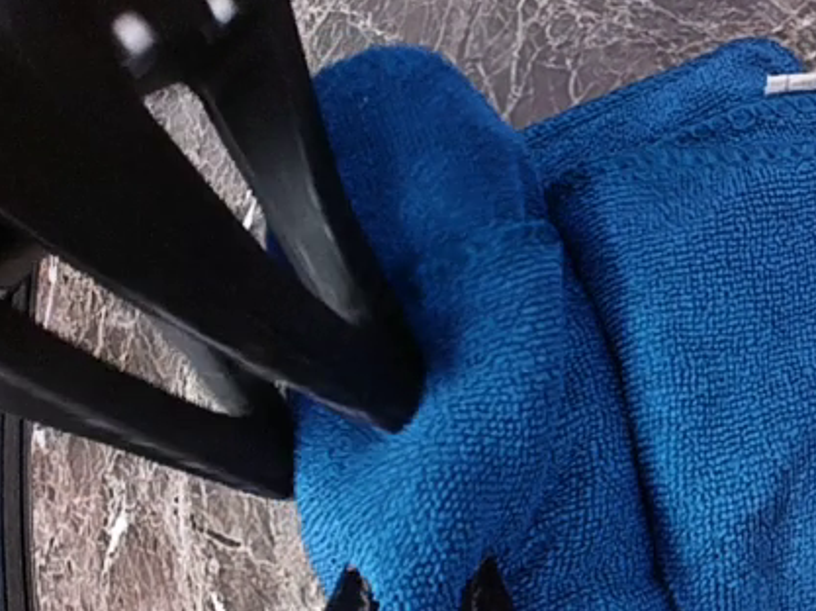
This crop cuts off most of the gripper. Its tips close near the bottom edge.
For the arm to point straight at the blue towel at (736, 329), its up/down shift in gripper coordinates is 1.4 in up.
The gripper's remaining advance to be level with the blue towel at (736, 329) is 0.8 in.
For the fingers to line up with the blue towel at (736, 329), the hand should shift 1.9 in to the right.
